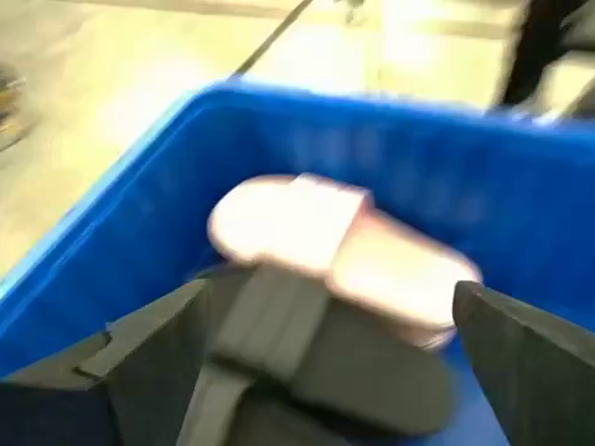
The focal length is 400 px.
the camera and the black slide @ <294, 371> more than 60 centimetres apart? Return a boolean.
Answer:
false
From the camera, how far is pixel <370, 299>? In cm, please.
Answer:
roughly 33.9 centimetres
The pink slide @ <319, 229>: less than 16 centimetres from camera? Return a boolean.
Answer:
false
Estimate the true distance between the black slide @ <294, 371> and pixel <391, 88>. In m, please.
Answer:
roughly 1.901 metres
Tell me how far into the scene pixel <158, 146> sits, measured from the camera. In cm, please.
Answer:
roughly 33.7 centimetres
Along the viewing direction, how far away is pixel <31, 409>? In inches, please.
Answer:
roughly 1.7 inches
